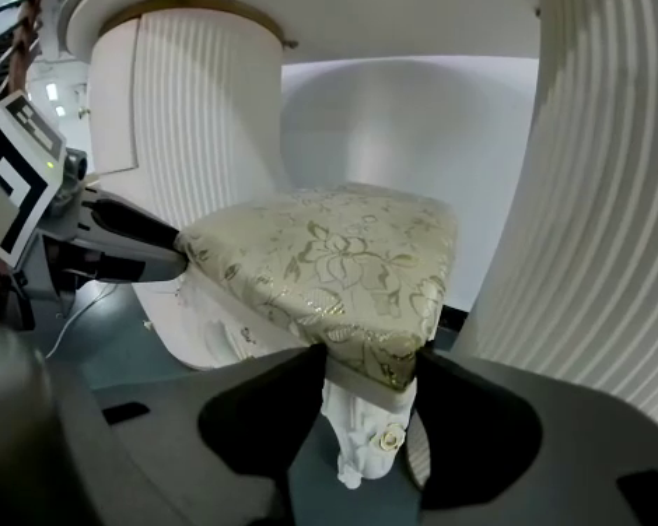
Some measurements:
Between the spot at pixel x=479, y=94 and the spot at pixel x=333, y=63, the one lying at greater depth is the spot at pixel x=333, y=63.
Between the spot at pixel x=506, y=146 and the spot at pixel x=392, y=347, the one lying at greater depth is the spot at pixel x=506, y=146.
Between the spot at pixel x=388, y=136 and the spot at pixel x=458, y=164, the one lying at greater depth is the spot at pixel x=388, y=136.
